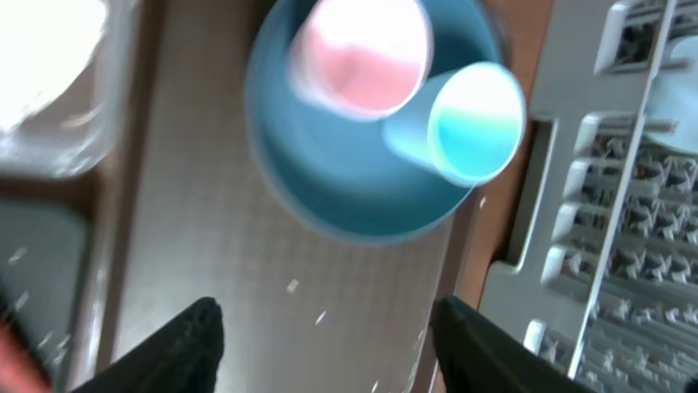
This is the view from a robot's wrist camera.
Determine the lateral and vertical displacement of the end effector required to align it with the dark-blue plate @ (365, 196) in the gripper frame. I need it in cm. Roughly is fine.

Go 3 centimeters to the right and 8 centimeters down.

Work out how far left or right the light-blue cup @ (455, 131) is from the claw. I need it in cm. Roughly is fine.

10 centimeters to the right, approximately.

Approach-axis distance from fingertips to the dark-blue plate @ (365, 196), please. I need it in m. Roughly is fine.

0.21 meters forward.

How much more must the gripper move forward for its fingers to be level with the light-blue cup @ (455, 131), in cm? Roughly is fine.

About 21 centimeters.

